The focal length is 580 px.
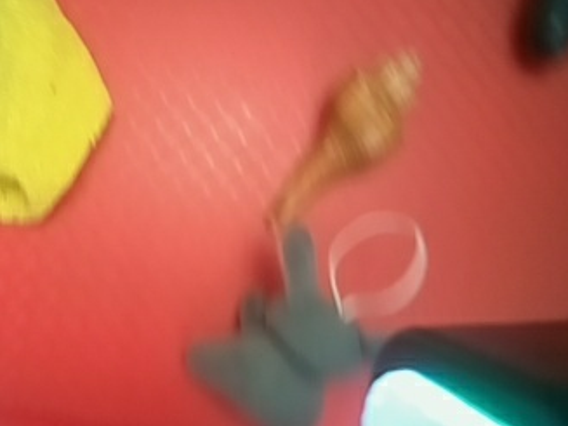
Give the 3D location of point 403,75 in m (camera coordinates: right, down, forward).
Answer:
(0.047, -0.054, 0.236)

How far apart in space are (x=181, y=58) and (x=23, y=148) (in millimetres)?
78

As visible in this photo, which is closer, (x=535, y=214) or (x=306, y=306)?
(x=306, y=306)

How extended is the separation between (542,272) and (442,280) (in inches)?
1.80

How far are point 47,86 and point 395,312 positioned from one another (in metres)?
0.168

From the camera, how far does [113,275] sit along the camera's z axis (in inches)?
9.01

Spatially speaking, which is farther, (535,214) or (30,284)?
(535,214)

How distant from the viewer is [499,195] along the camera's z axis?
26.4 cm

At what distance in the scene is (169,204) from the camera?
23.5 cm

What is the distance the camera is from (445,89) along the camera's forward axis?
26.2 centimetres

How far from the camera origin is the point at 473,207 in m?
0.261

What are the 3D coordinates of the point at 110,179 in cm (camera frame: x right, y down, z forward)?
(-7.1, -1.4, 23.1)

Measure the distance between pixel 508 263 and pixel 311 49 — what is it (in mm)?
124

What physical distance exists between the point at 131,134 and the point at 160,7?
0.056m

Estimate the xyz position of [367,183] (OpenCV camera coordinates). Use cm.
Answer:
(3.5, -1.2, 25.2)

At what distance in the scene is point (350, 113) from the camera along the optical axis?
0.765ft

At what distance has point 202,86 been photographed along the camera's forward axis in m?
0.240

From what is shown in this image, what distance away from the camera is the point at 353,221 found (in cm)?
25.0

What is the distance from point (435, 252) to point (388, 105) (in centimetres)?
6.7

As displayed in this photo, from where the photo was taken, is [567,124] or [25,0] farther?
[567,124]

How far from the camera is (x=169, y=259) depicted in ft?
0.767
